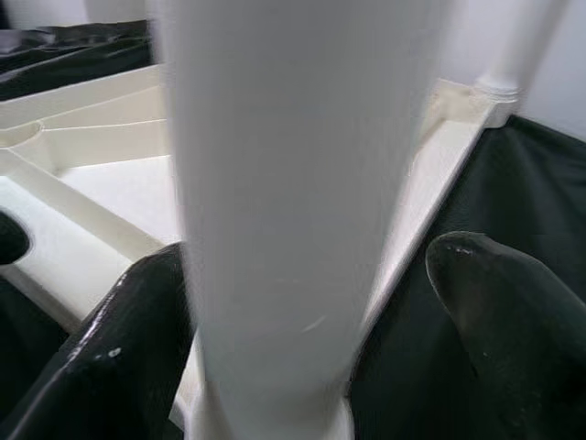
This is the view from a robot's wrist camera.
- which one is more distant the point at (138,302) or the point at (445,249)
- The point at (445,249)
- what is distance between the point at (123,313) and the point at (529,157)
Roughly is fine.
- ~17 in
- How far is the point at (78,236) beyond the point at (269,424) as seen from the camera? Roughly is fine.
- ~4 in
